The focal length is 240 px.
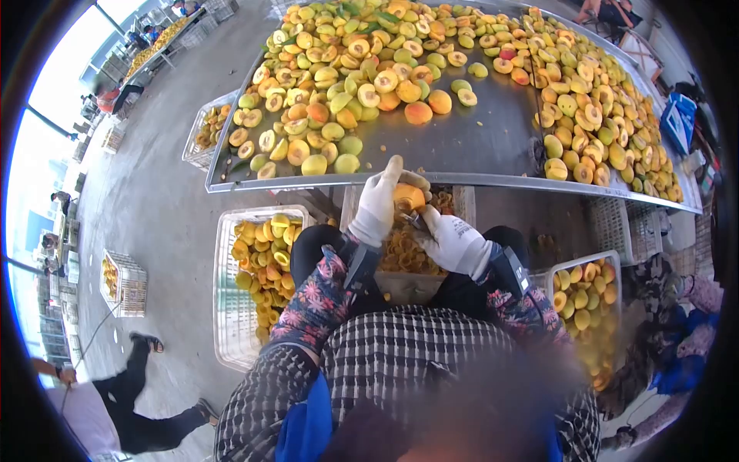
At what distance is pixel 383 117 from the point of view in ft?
1.883

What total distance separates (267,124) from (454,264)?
67.2cm

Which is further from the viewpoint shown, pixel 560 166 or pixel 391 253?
pixel 391 253

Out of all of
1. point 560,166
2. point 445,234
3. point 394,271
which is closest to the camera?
point 445,234

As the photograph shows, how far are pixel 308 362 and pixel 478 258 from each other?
26.8 cm

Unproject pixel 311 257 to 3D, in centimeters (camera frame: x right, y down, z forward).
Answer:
(-11.5, 6.1, 46.3)

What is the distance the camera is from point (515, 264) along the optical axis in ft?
0.860

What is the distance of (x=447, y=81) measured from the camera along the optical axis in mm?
610

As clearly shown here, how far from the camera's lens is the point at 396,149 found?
521 millimetres

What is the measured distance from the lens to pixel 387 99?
0.521 meters

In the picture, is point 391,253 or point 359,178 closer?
point 359,178

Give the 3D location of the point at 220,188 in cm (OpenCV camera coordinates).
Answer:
(-39.0, -10.1, 53.4)

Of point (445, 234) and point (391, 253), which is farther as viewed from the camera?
point (391, 253)

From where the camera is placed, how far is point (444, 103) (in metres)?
0.504

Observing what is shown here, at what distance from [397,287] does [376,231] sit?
54.6cm

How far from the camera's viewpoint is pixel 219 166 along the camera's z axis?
57.1cm

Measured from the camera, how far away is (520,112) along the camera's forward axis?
49.5 cm

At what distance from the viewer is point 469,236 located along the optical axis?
0.327 meters

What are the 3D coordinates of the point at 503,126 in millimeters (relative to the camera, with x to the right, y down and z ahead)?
(342, -255, 490)

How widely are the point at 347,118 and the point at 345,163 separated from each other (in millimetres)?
120

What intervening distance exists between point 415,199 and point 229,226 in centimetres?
68.2

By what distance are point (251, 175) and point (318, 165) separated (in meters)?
0.222

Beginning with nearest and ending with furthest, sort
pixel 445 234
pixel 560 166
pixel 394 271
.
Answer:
1. pixel 445 234
2. pixel 560 166
3. pixel 394 271
